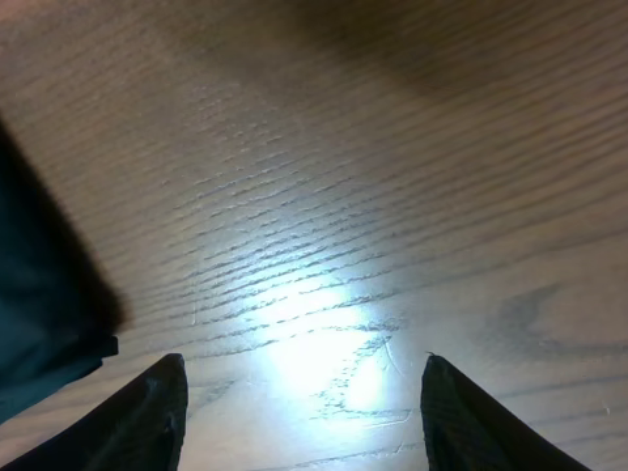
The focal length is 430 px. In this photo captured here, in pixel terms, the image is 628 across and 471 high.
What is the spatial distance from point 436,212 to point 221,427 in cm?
15.8

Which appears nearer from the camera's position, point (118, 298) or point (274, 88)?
point (274, 88)

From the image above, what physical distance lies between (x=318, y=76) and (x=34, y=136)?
5.00 inches

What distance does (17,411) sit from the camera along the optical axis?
0.674 feet

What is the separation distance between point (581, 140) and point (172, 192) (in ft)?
0.566

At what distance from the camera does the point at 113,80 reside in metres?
0.173

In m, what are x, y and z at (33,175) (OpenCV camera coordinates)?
(-0.127, -0.027, 0.188)

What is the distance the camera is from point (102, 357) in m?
0.217

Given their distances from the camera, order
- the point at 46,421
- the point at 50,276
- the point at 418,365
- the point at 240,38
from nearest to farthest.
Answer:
the point at 240,38 < the point at 50,276 < the point at 418,365 < the point at 46,421

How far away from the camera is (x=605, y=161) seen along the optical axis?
17.4 cm

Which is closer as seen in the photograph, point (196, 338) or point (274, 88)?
point (274, 88)

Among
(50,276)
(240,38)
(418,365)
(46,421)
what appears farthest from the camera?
(46,421)

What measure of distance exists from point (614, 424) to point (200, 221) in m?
0.225

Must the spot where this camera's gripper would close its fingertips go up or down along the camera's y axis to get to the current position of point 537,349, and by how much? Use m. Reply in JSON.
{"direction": "down", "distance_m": 0.020}

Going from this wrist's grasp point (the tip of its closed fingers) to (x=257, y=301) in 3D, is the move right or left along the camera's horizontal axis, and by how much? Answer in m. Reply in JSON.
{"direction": "left", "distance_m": 0.025}

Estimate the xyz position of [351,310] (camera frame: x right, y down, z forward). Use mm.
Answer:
(17, 35, 201)

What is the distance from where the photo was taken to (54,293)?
0.188 meters

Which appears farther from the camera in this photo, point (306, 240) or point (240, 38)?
point (306, 240)

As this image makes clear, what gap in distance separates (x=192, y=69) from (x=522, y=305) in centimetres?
17.7

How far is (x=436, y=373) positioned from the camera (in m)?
0.088

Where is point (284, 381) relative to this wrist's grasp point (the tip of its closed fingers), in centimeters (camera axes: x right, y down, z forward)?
(-1.3, 4.0, 12.0)

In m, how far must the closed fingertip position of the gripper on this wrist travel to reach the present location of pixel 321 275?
0.102

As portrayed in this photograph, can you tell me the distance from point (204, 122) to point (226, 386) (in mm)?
132

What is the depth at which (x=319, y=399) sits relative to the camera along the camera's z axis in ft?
0.713

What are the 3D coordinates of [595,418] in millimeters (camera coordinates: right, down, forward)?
(140, 91, 212)

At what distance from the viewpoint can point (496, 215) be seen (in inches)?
7.20

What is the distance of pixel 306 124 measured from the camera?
0.574 ft
